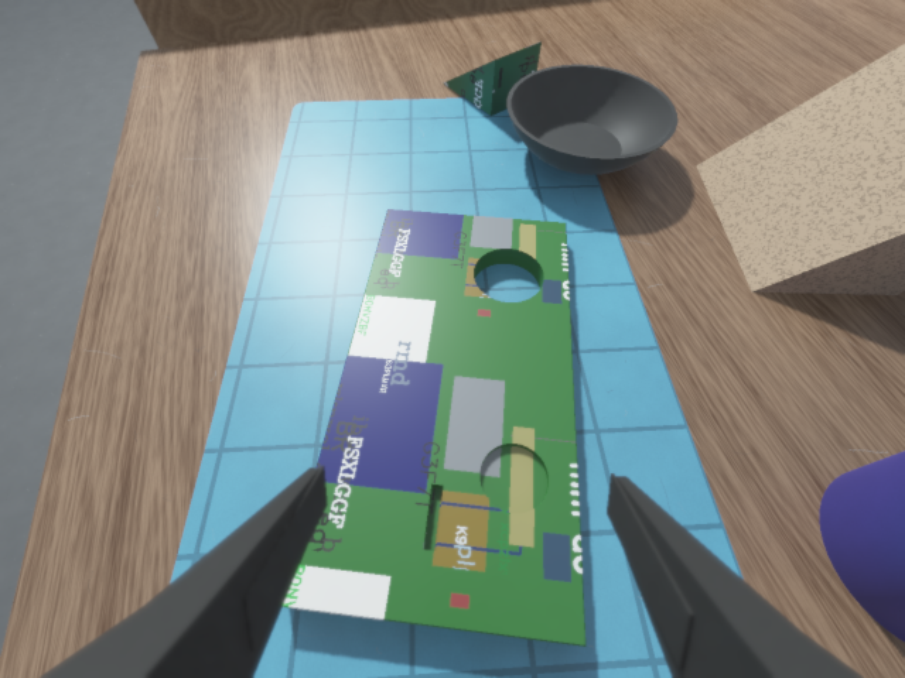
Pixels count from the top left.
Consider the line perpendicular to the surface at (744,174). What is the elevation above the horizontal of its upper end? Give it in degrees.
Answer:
44°
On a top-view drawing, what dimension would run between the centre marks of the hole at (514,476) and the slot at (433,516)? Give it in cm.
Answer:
3.7 cm
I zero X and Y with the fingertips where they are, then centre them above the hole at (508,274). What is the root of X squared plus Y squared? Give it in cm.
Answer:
13.9 cm
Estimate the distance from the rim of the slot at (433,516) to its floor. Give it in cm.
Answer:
0.5 cm
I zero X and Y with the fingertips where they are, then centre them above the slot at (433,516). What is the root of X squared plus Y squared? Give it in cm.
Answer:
1.3 cm
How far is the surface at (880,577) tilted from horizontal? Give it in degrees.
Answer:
89°
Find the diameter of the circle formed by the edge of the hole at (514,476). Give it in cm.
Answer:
2.9 cm
